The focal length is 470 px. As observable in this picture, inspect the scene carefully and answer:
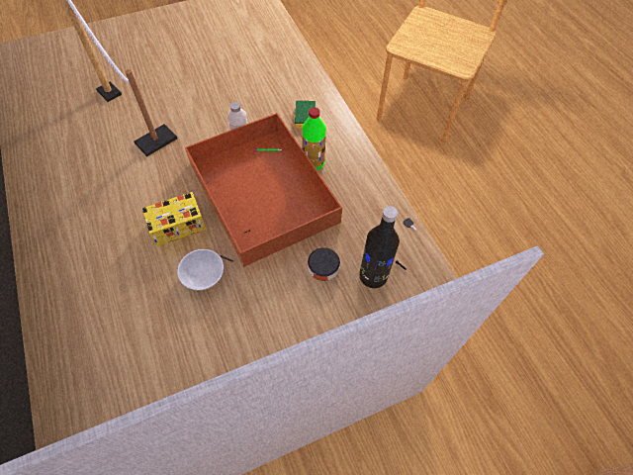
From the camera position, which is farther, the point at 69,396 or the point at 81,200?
the point at 81,200

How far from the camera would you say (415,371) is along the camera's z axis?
143.3 cm

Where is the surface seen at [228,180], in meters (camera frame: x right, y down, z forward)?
(-0.260, -0.169, 1.409)

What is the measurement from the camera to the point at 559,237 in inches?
89.80

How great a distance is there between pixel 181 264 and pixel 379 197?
58.9 centimetres

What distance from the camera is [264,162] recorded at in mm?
1446

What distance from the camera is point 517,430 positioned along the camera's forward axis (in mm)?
1827

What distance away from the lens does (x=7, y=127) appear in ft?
4.948

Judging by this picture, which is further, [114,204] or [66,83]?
[66,83]

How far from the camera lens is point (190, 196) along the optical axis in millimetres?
1297

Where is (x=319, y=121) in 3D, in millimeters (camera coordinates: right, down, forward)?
(9, -318, 1296)

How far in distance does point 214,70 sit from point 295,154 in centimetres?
48.7

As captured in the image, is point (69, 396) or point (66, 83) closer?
point (69, 396)

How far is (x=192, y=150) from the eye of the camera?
139.9 centimetres

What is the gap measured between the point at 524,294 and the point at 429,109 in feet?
3.881

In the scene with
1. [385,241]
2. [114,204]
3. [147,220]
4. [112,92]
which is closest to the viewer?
[385,241]

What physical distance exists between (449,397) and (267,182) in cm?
115.2

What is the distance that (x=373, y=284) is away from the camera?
4.000 feet

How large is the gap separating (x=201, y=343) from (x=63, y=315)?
360 mm

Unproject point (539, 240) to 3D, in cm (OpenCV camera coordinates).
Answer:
(106.8, 1.7, 226.8)

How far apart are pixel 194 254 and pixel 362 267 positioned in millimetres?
444

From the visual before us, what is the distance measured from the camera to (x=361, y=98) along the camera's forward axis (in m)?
2.745

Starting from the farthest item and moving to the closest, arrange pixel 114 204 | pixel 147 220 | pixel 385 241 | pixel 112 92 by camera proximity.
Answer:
pixel 112 92 → pixel 114 204 → pixel 147 220 → pixel 385 241
